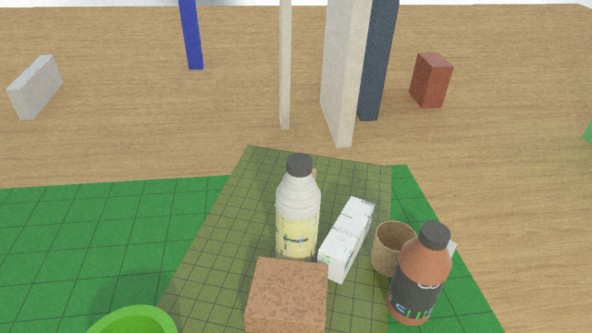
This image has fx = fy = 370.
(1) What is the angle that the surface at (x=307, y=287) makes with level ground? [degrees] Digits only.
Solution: 0
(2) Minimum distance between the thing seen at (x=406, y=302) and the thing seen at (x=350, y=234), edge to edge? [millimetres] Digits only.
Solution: 57
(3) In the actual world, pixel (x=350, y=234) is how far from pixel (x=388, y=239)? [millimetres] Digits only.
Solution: 73
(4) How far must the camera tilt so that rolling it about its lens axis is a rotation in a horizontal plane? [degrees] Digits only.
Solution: 52
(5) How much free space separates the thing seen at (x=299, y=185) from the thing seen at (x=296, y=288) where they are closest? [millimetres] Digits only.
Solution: 8
